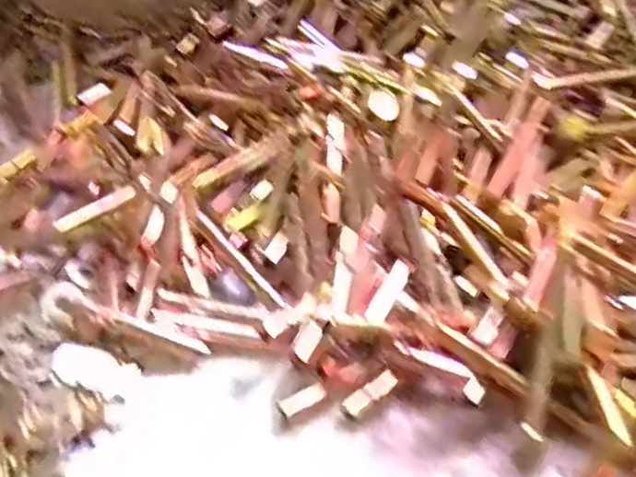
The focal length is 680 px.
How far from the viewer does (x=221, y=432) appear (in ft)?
1.229

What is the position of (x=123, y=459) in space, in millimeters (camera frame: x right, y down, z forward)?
(-103, 117, 360)

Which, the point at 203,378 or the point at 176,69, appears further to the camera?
the point at 176,69

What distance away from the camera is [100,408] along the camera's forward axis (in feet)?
1.226

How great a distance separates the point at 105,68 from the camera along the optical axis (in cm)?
60.6

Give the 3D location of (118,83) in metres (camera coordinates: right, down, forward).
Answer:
(-0.174, -0.135, 0.592)

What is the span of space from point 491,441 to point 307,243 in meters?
0.166

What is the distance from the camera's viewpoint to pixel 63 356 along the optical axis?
385mm

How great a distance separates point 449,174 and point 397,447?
0.654 feet

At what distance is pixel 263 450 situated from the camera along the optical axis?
1.204ft

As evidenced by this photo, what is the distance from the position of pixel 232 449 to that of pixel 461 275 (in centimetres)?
18.8

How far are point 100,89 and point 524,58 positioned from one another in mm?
362

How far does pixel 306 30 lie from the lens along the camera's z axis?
567 mm

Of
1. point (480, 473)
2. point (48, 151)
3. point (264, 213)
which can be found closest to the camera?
point (480, 473)

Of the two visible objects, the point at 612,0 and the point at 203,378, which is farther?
the point at 612,0

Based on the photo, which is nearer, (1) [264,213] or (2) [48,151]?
(1) [264,213]

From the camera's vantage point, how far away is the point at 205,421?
0.379 metres

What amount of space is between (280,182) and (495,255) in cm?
14.9

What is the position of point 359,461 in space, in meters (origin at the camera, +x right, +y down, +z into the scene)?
(0.022, 0.118, 0.358)

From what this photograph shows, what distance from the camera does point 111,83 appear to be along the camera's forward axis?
598 mm

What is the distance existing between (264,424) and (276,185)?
15.9cm

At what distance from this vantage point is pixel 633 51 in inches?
21.69

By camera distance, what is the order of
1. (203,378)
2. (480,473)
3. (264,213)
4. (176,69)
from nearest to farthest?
(480,473) → (203,378) → (264,213) → (176,69)
